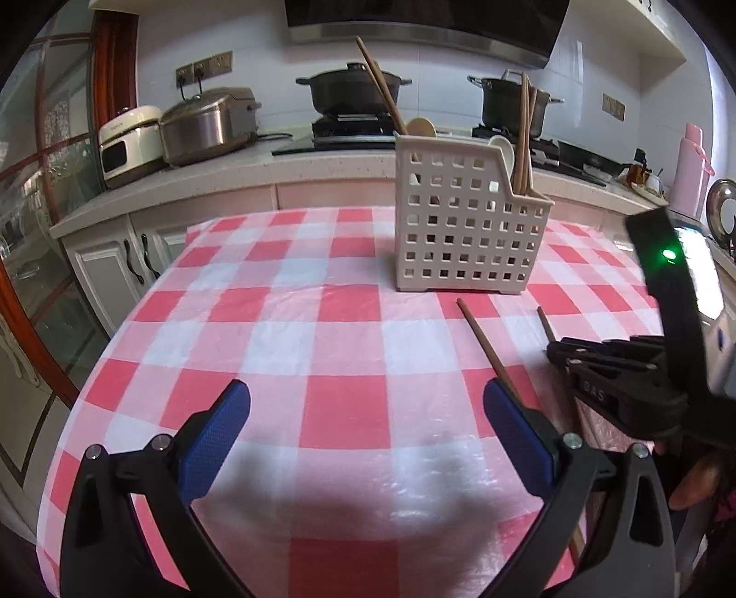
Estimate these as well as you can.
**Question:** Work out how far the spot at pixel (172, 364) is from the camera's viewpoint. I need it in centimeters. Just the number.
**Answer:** 20.0

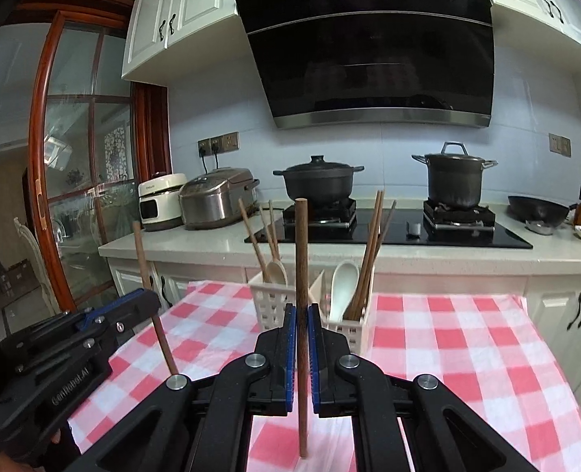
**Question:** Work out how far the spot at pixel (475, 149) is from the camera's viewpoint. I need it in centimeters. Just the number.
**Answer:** 81.2

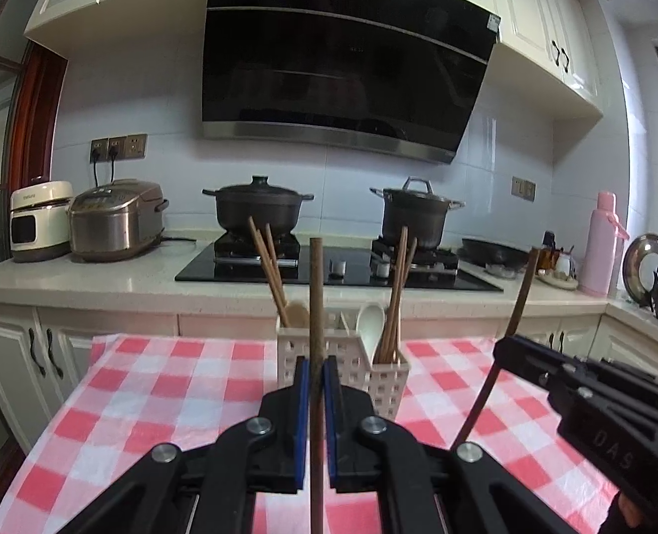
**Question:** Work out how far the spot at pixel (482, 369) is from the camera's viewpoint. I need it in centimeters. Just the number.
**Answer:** 50.9

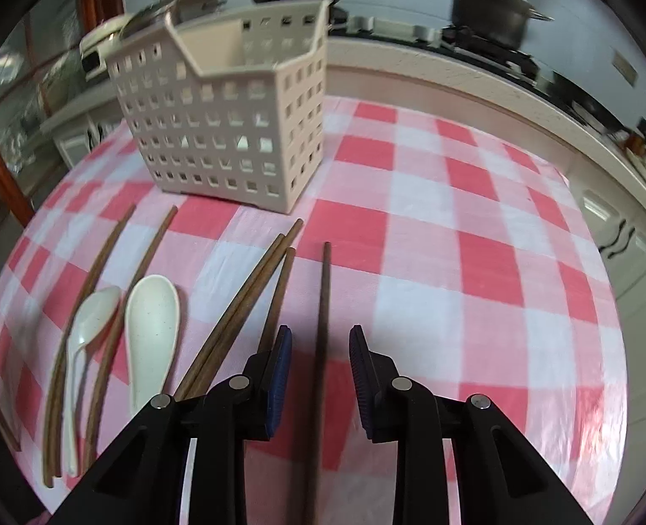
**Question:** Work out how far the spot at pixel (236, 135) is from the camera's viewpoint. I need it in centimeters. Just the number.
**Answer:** 13.8

